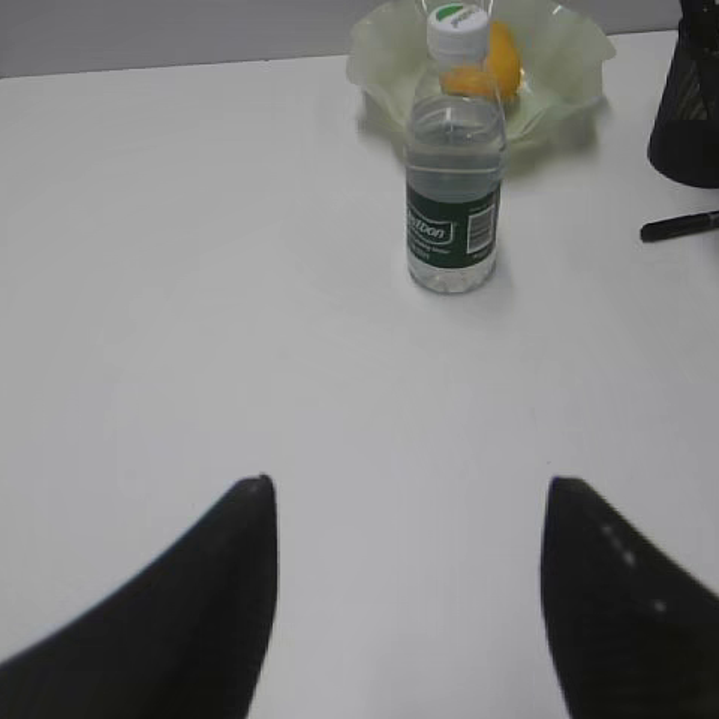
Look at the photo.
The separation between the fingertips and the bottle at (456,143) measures 12 in.
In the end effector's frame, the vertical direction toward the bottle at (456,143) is up.
